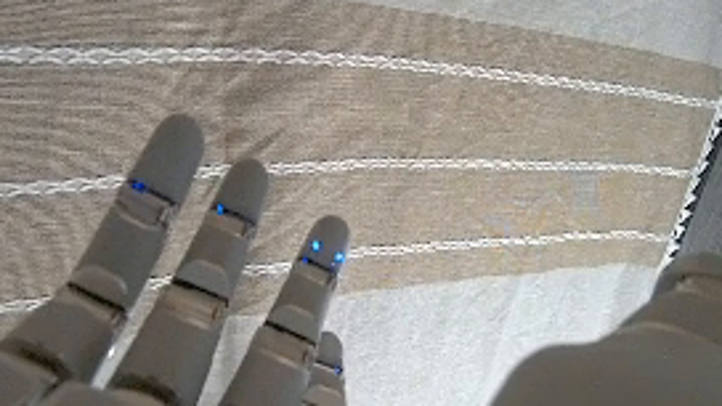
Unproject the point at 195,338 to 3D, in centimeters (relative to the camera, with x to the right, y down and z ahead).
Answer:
(-3.1, 2.4, 10.7)

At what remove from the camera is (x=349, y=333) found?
78.2 cm

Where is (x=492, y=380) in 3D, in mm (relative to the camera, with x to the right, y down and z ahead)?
(219, 280, 983)

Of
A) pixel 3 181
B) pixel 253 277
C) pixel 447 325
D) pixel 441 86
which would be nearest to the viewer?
pixel 3 181

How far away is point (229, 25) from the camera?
1.943 feet

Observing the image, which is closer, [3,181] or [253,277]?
[3,181]

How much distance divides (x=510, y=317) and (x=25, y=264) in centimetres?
70.9

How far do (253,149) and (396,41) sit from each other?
20.1cm

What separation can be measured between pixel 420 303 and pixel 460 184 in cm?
16.4

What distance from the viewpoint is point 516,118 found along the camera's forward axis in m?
0.83

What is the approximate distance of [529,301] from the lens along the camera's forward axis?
96.8cm

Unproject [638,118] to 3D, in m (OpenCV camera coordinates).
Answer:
(0.426, -0.114, 0.968)

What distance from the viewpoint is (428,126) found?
29.75 inches

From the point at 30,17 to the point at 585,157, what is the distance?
29.63 inches

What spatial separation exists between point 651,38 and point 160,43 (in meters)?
0.72

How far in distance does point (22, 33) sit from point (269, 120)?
238mm

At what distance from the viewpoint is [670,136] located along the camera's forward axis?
1.03m

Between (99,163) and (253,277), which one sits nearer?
(99,163)

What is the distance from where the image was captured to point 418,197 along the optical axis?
77.9cm

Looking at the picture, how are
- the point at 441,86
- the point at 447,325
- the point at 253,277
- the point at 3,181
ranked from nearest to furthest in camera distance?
1. the point at 3,181
2. the point at 253,277
3. the point at 441,86
4. the point at 447,325

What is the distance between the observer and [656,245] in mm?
1118

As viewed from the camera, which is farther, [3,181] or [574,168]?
[574,168]

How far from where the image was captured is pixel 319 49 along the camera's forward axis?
2.124ft
